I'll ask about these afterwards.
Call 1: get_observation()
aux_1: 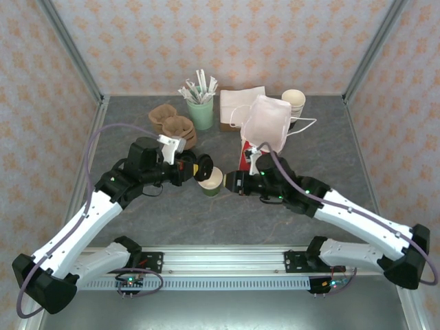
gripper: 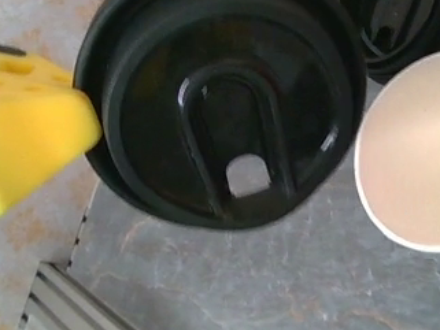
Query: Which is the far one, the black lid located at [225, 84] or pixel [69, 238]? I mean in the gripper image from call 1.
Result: pixel [69, 238]
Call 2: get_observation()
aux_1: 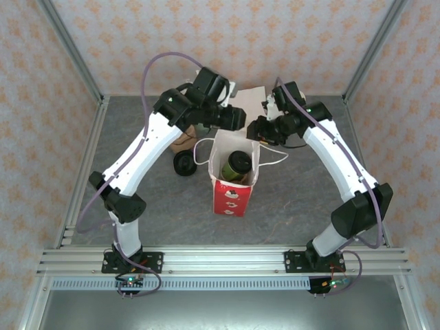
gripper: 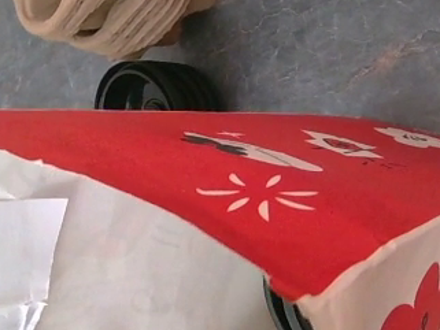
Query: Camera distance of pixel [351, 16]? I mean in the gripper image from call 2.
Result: approx. 33.8 cm
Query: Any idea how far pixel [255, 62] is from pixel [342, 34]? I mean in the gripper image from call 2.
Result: approx. 6.9 cm
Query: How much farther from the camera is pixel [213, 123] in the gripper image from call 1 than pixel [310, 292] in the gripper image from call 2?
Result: 9.2 cm
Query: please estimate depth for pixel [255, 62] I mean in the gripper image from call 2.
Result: approx. 38.5 cm
